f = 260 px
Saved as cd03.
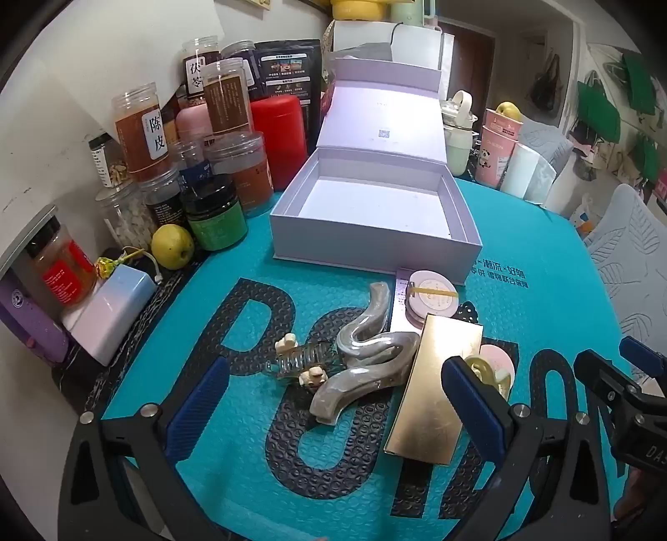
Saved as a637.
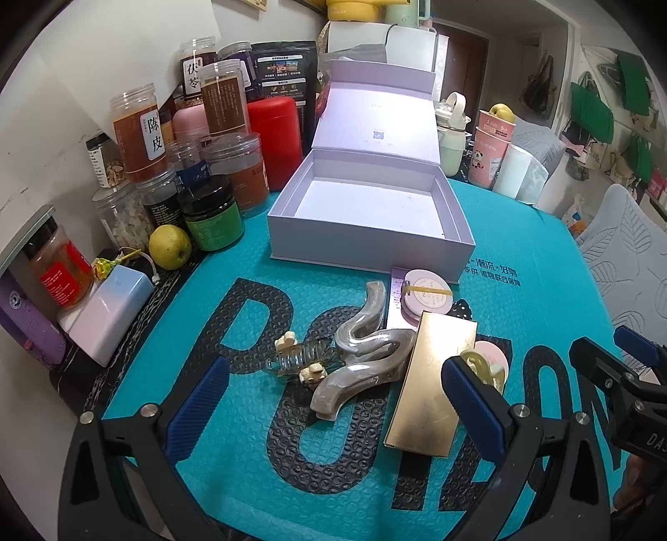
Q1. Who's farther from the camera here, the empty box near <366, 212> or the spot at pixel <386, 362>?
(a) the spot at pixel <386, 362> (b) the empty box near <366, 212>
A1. (b) the empty box near <366, 212>

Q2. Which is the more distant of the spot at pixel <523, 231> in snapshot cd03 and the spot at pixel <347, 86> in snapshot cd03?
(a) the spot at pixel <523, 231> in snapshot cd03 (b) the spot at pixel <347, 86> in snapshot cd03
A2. (b) the spot at pixel <347, 86> in snapshot cd03

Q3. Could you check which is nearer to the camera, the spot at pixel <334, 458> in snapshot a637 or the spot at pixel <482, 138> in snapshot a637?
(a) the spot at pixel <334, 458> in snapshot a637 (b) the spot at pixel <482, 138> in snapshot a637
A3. (a) the spot at pixel <334, 458> in snapshot a637

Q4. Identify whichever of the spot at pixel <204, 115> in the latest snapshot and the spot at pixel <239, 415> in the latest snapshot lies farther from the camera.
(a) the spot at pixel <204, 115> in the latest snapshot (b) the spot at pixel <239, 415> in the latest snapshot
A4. (a) the spot at pixel <204, 115> in the latest snapshot

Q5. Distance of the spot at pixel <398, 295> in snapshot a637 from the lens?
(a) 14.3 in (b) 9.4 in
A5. (b) 9.4 in

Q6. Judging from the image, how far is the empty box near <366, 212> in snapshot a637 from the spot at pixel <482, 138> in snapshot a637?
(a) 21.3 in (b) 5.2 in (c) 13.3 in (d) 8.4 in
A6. (c) 13.3 in

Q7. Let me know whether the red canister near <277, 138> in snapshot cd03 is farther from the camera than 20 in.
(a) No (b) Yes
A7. (a) No

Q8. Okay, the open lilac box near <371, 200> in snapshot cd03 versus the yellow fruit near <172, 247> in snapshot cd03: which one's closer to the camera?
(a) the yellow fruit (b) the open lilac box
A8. (a) the yellow fruit

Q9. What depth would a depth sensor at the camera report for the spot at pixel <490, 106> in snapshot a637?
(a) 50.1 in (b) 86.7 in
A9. (b) 86.7 in

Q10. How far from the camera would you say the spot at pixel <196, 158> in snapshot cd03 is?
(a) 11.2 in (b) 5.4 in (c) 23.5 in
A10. (a) 11.2 in

